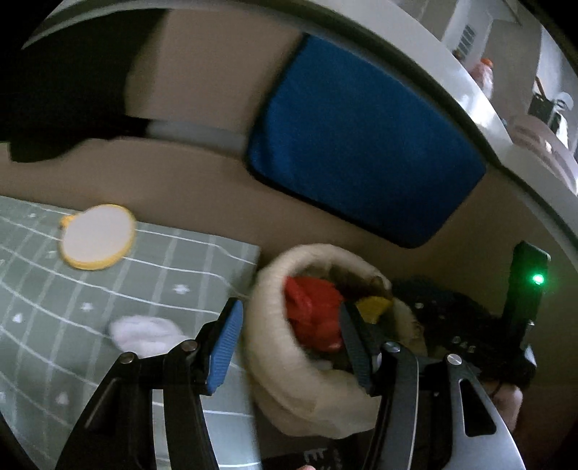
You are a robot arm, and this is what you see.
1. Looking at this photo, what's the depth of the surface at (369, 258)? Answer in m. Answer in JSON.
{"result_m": 0.385}
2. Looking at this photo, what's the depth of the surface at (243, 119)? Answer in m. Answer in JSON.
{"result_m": 0.201}
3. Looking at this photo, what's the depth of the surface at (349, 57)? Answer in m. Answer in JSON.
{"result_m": 0.159}
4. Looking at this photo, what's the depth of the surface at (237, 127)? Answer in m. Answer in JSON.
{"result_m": 0.206}
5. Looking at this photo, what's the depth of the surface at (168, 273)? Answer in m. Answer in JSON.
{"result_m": 0.221}
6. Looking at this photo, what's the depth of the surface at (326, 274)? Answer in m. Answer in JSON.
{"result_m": 0.334}
